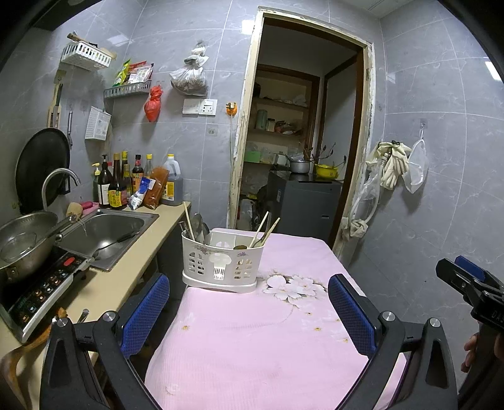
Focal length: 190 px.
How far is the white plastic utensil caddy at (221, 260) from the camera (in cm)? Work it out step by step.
Real size ≈ 17.5 cm
Edge pixels: (183, 256), (258, 265)
Apparent size = √((258 - 183)² + (265 - 256)²) = 76 px
Distance from the camera = focal length · real size / apparent size = 190 · 17.5 / 76 = 43.8 cm
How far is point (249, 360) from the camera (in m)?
0.272
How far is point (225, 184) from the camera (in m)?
0.990
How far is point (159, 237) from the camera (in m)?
0.615
